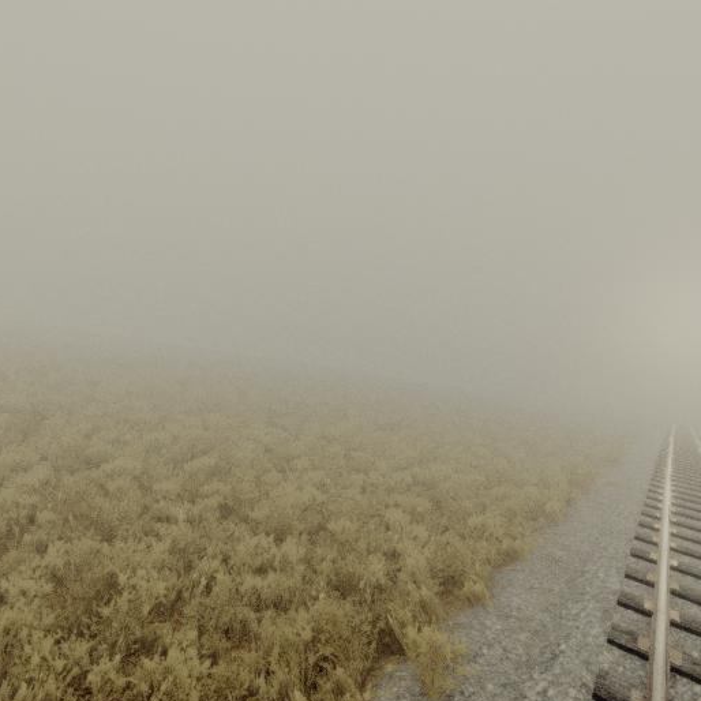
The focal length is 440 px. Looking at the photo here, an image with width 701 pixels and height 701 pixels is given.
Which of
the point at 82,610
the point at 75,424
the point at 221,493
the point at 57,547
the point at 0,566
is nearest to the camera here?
the point at 82,610

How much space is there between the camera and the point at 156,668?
4002 millimetres

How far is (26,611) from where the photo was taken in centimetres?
437

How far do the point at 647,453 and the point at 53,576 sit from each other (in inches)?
974

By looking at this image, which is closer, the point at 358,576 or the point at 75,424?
the point at 358,576

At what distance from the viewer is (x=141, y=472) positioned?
31.1ft

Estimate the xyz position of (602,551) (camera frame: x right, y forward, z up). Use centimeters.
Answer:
(443, 749, -354)

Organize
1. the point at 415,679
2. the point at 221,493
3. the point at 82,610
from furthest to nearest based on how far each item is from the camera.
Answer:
the point at 221,493, the point at 82,610, the point at 415,679

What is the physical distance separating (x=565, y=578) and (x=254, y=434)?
365 inches

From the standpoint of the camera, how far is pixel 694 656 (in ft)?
14.9

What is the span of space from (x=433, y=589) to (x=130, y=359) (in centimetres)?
2829

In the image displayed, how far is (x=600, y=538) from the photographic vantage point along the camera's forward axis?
27.5 ft

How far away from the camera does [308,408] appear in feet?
65.0

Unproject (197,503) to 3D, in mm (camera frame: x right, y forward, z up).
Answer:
(-2613, 7985, -2675)

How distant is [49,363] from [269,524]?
1846cm

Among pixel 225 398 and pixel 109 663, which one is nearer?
pixel 109 663

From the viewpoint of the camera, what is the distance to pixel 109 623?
4.78m

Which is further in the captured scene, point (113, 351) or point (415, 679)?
point (113, 351)

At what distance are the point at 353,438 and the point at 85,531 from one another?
8825mm

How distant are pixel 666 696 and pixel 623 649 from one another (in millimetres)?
741

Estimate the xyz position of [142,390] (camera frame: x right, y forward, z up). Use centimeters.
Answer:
(-830, 1854, -165)

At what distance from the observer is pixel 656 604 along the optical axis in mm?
5519

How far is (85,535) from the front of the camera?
21.4ft
